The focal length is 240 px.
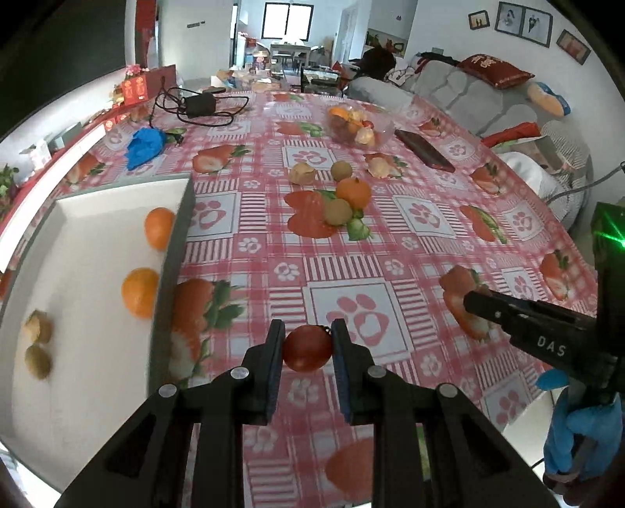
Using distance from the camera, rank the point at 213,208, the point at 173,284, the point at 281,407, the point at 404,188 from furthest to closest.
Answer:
1. the point at 404,188
2. the point at 213,208
3. the point at 173,284
4. the point at 281,407

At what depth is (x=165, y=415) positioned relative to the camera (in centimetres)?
5.0

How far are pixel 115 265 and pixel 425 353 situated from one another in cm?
26.9

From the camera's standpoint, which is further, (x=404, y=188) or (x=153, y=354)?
(x=404, y=188)

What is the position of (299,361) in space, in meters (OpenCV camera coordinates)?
(-0.003, 0.044, 0.106)

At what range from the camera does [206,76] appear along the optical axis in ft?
10.260

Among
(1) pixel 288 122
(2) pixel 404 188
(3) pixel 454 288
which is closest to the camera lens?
(3) pixel 454 288

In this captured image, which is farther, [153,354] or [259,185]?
[259,185]

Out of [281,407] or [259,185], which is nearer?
[281,407]

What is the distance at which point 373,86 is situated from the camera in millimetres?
1696

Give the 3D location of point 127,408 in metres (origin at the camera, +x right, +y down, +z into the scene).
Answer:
(-0.116, 0.092, 0.102)

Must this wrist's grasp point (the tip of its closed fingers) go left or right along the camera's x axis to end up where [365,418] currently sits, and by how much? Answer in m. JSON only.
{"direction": "right", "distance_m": 0.018}

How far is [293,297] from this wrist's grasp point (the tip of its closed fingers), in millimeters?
48

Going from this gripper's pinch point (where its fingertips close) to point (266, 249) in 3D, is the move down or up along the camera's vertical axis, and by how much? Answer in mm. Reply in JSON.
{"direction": "up", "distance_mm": 49}

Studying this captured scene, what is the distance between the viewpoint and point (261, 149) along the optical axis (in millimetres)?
311

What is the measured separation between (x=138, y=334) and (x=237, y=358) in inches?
2.98

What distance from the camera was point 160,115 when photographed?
417 millimetres

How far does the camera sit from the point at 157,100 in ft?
1.342

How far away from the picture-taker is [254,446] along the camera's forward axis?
109 millimetres

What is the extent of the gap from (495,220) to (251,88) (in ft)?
3.176

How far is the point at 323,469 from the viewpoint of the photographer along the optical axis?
10.4 centimetres

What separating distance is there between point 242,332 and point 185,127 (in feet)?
1.375

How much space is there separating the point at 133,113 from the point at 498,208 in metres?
0.774

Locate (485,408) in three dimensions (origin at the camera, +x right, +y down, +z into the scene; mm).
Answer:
(145, 115, 128)

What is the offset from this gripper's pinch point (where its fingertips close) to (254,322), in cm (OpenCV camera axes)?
(-3.6, 0.3, 2.9)

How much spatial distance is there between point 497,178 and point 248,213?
0.481 metres

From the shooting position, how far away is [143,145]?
0.938 feet
